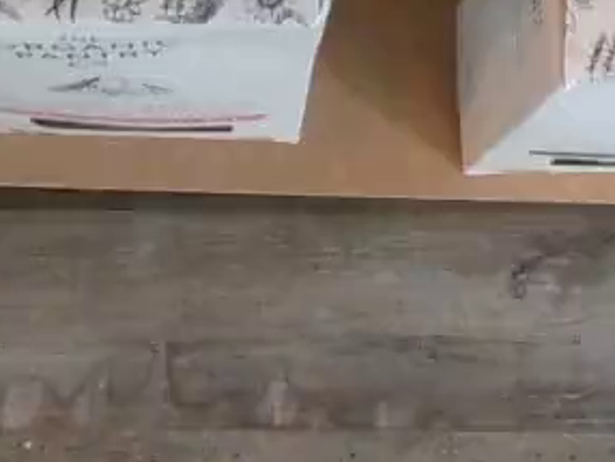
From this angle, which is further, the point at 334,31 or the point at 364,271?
the point at 364,271

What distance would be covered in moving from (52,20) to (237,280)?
10.23 inches

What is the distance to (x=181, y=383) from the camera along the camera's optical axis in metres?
0.554

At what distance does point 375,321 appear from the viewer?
0.561 m

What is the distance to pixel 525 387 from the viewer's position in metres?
0.559

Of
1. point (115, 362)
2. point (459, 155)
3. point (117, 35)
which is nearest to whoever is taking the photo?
point (117, 35)

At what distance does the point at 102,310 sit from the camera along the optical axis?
1.824ft

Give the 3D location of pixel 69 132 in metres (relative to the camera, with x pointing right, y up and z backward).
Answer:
(-0.087, 0.036, -0.474)

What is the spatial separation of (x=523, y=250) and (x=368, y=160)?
106mm

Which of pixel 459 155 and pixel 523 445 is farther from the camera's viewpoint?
pixel 523 445

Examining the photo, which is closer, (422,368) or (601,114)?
(601,114)

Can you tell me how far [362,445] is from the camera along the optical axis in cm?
55.3

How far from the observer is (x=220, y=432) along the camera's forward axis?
21.72 inches

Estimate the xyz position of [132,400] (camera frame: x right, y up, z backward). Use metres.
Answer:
(-0.075, -0.072, -0.552)

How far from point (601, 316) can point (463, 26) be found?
0.159m

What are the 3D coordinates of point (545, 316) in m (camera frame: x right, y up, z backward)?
(0.103, -0.037, -0.564)

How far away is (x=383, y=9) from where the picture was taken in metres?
0.502

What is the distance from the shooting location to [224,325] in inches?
21.95

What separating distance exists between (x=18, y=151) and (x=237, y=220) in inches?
4.37

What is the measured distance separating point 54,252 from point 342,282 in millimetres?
125

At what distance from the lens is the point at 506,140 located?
407mm

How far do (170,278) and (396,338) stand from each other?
3.98 inches

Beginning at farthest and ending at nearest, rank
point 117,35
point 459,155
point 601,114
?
point 459,155 → point 601,114 → point 117,35
